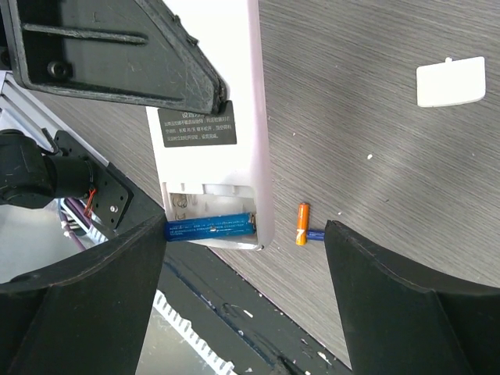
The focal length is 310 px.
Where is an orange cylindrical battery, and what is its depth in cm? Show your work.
Position in the image: (302, 219)
Edge pixels: (301, 245), (304, 203)
Size in the image = √((304 − 301)² + (245 − 203)²) = 42 px
True size ≈ 4.3 cm
Distance from the camera = focal length × true size ÷ size in the image = 310 × 4.3 ÷ 42 = 31.7 cm
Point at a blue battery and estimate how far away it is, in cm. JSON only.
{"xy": [230, 226], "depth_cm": 13.1}
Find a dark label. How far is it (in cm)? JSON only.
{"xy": [184, 129], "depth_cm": 12.7}
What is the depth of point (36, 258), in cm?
55.7
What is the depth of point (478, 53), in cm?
24.8
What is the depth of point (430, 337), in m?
0.063
